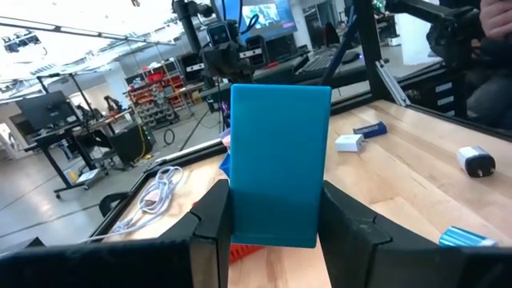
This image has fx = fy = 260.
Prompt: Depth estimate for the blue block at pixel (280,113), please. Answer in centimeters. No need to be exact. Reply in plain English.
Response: The distance between the lens and the blue block at pixel (280,113) is 9 cm.

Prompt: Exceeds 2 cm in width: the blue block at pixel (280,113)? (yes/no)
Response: Yes.

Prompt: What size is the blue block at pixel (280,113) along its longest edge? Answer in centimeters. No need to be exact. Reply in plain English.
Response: Measured end to end, the blue block at pixel (280,113) is approximately 6 cm.

